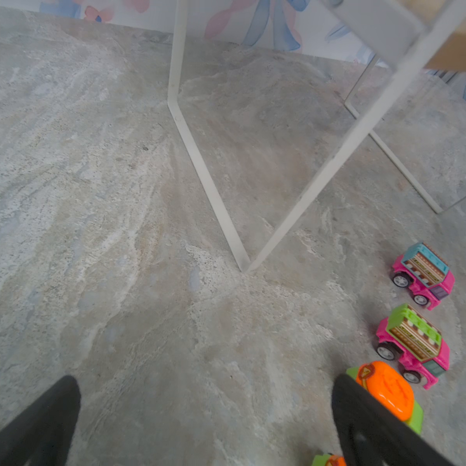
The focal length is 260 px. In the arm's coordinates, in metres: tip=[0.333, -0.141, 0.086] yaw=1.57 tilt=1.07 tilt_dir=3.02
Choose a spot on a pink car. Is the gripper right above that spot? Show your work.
Pink car: pixel (423, 274)
Where the gripper would land: (175, 404)
Error right in the picture ≈ 0.210 m
Error up in the picture ≈ 0.091 m
Picture right, in the arm's axes = (cos(yaw), sin(yaw)) = (cos(1.57), sin(1.57)) = (0.001, 1.000)
Picture up, in the arm's axes = (-sin(yaw), cos(yaw)) = (-1.000, 0.001)
Move = error right × picture right + error up × picture up = 0.210 × (0.001, 1.000) + 0.091 × (-1.000, 0.001) = (-0.091, 0.210) m
Target = tip + move = (0.333, -0.141) + (-0.091, 0.210) = (0.242, 0.069) m
Distance to move = √((-0.091)² + 0.210²) = 0.229 m
Lined up (within 0.02 m)? 0.229 ≥ 0.02, so no
